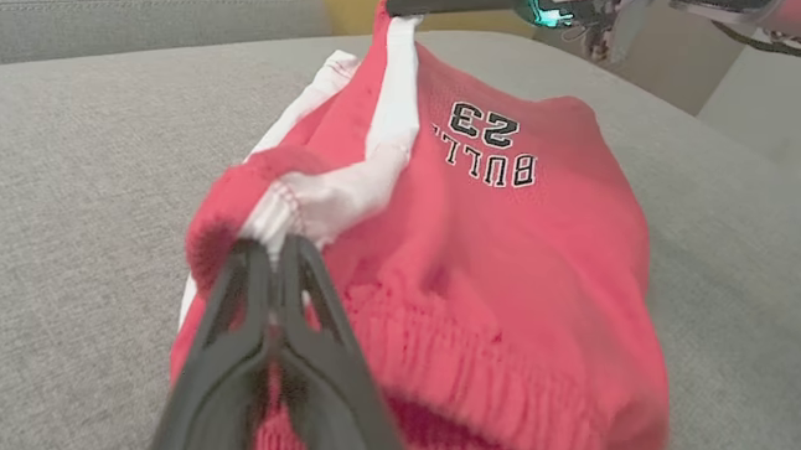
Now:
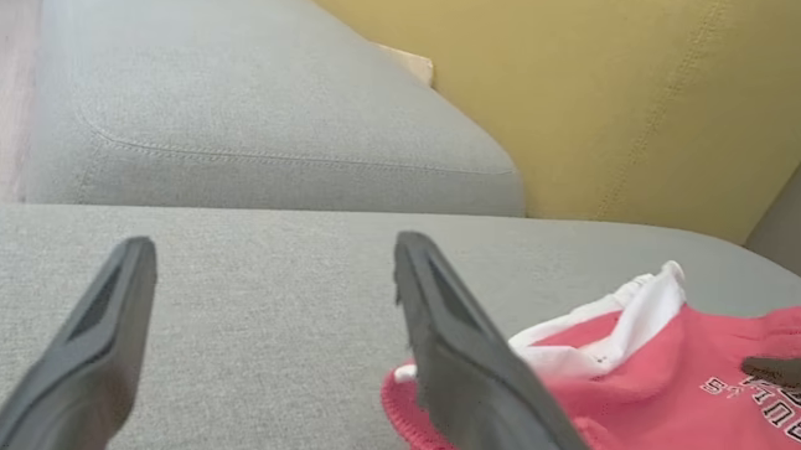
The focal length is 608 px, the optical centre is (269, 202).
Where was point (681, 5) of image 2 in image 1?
out of view
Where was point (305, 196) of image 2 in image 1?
[85, 46]
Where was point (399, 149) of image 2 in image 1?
out of view
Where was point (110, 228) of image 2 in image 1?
out of view
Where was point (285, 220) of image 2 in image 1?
[45, 67]
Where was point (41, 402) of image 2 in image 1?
on the gripper
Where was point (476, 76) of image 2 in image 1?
out of view
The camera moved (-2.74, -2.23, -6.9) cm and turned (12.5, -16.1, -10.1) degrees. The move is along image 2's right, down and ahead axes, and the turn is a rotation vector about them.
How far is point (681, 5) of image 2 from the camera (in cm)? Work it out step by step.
Match in image 1: out of view, so can't triangulate
Estimated depth ≈ 63.3 cm
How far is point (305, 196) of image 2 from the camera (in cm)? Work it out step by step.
Match in image 1: (85, 46)
Lens distortion: small
Corrected for the turn = (85, 46) rotated by (-12.5, 16.1, 10.1) degrees = (280, 172)
Shift in x = 280 − 305 = -25 px
Pixels from centre = 280 − 269 = 11 px
Depth = (focal length × move right − pixels from centre × move ahead) ÷ shift = (608 × (-2.74) − 11 × (-6.9)) ÷ (-25) = (-1665.92 − (-75.9)) ÷ (-25) = -1590.02 ÷ (-25) = 63.6 cm
